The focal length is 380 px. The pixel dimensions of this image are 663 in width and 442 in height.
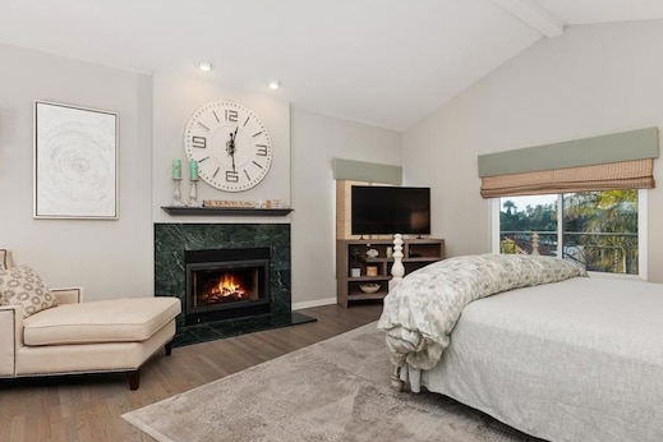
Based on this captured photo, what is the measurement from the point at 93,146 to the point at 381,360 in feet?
10.0

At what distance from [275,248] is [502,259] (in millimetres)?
2731

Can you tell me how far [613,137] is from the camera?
336 cm

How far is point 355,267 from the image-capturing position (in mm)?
4770

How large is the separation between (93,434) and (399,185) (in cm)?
440

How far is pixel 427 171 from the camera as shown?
16.9 ft

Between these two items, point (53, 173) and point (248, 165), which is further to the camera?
point (248, 165)

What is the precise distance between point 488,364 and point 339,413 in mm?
823

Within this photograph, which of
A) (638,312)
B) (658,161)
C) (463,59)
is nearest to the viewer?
(638,312)

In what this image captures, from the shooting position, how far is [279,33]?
3.38 metres

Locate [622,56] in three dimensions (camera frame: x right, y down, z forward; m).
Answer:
(2.68, -1.51, 3.34)

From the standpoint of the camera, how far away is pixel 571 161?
3.66 metres

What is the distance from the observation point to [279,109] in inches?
173

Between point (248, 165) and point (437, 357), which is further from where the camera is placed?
point (248, 165)

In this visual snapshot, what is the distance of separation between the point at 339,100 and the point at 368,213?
1.40 m

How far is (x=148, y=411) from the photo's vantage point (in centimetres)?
209

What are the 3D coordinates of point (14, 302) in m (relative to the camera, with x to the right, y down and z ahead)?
(-1.98, 0.51, 2.52)

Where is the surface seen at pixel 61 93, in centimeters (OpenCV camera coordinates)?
(-226, -107, 338)

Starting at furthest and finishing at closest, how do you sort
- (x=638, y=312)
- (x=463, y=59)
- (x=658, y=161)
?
(x=463, y=59)
(x=658, y=161)
(x=638, y=312)

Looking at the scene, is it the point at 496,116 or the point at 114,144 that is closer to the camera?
the point at 114,144

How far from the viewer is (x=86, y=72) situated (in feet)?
11.4

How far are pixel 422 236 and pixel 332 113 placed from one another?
1962 mm

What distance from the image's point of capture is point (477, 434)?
1.75 metres
